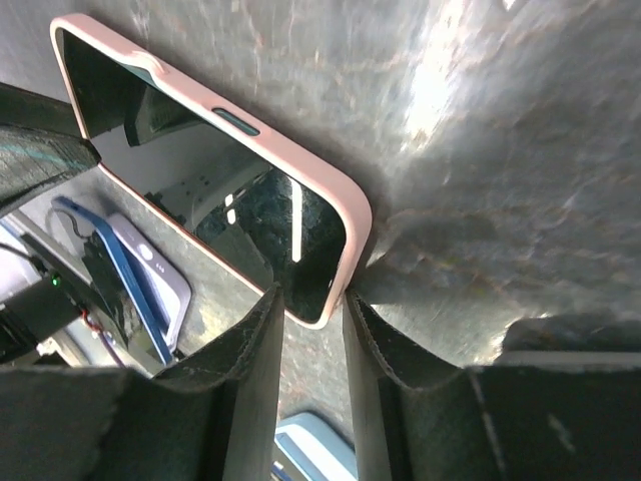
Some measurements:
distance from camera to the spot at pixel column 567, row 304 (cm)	9.8
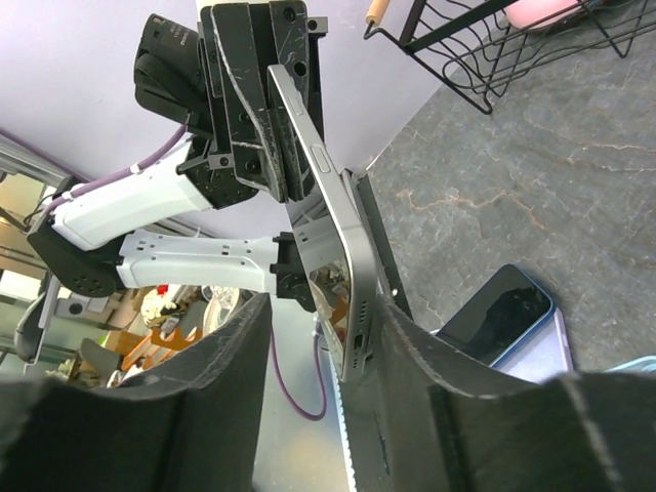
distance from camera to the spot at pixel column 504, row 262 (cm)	42.0
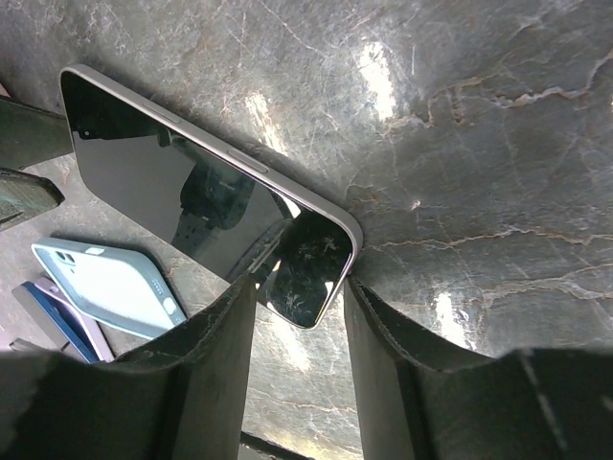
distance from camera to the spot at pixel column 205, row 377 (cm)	7.1
